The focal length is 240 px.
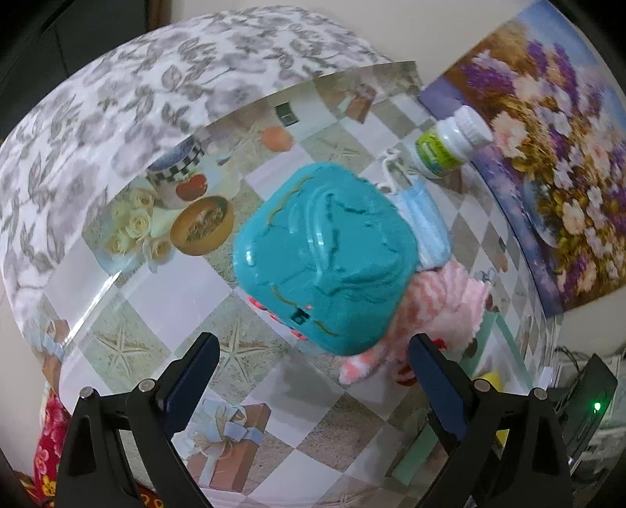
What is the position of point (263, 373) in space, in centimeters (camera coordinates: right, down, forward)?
(-3.6, 7.9, 16.5)

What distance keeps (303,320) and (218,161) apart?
0.504 ft

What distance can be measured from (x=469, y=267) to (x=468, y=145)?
6.14 inches

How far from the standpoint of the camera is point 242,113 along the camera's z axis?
174 mm

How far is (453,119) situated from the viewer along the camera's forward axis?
191mm

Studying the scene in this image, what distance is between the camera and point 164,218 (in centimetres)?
15.5

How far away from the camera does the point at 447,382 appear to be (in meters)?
0.070

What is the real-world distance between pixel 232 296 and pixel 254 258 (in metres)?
0.087

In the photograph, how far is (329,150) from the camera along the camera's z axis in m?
0.221

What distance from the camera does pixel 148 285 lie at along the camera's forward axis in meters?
0.146

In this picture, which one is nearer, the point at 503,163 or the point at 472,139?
the point at 472,139

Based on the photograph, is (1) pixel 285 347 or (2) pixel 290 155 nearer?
(1) pixel 285 347

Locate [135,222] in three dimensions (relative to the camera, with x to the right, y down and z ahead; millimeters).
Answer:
(-134, -35, 145)

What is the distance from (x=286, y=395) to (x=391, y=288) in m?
0.120

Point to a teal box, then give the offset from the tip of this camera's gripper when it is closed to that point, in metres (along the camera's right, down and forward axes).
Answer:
(325, 254), offset (0.006, -0.040, -0.032)

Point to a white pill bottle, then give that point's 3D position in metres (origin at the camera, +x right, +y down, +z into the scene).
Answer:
(450, 145), at (0.153, -0.136, 0.207)

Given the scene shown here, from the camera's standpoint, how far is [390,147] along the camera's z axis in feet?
0.838

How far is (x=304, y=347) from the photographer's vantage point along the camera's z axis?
7.07 inches

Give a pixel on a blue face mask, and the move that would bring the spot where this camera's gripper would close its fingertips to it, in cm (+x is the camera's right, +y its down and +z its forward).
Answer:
(425, 223), offset (11.5, -8.1, 9.1)

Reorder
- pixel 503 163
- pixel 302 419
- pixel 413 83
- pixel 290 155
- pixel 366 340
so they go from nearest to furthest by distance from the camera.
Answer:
pixel 366 340 < pixel 302 419 < pixel 290 155 < pixel 503 163 < pixel 413 83
